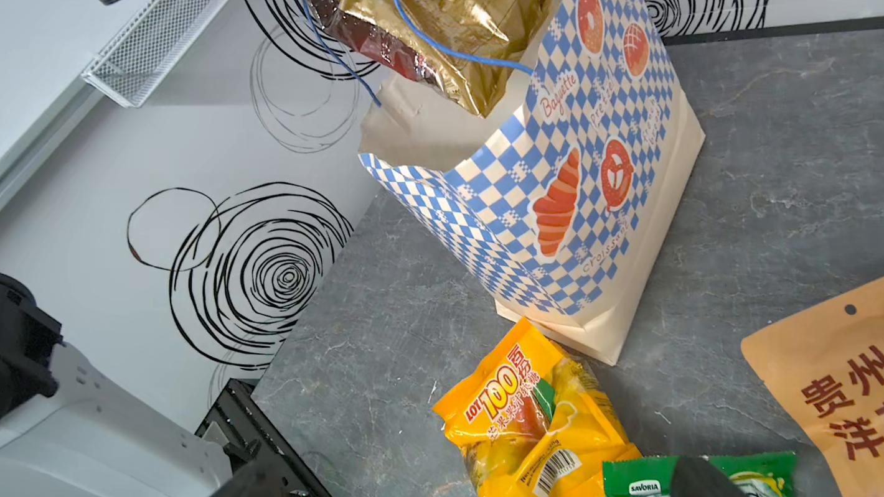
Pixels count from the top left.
Along the gripper's pointing axis, does a displacement of 80 mm leave the fingertips short of the plane level with the bag at (544, 190)? yes
Judging by the photo, are the gripper fingertips left of the puffy yellow-orange packet at (535, 431) or right of it? left
Horizontally, is the gripper to the left or right of the bag at (544, 190) in the frame? left
In terms of horizontal position, does the glossy green packet at (635, 480) sit left of the gripper? no
Say whether the puffy yellow-orange packet at (535, 431) appears up or down from the bag at (544, 190) in the image. down
Is the bag at (544, 190) down or up from the glossy green packet at (635, 480), going by the image? up
